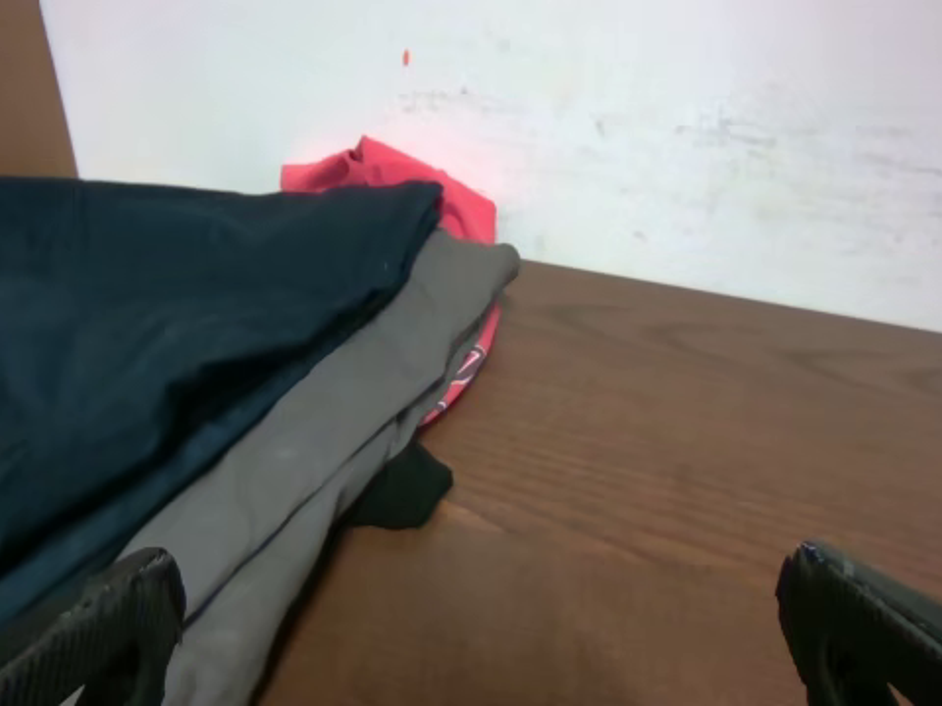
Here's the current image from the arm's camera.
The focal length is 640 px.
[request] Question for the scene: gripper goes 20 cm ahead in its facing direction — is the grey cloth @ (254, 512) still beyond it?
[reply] No.
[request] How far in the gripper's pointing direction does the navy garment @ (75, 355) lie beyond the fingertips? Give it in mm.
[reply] 209 mm.
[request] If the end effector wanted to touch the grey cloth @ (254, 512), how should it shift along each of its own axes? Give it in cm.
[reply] Left by 9.6 cm, down by 10.5 cm, forward by 13.9 cm.
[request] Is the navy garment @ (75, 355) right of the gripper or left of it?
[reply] Left.
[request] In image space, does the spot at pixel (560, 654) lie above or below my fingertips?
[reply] Below.
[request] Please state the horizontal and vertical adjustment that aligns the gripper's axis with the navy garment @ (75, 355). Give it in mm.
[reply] Left by 202 mm, down by 67 mm.
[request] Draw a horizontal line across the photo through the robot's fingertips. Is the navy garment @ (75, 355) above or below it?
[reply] Above.
